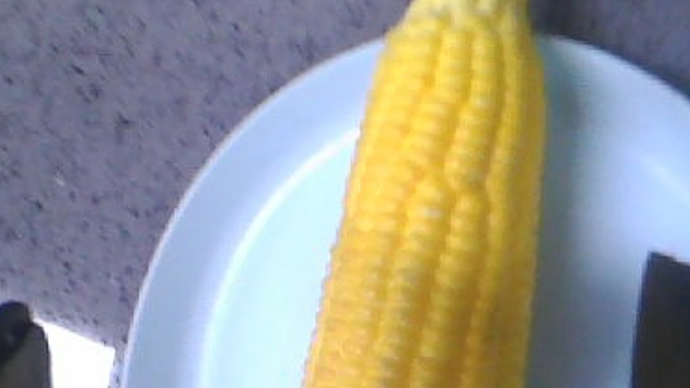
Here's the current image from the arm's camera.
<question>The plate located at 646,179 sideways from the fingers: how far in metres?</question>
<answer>Right by 0.068 metres</answer>
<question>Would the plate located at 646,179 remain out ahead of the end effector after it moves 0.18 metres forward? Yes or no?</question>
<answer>No</answer>
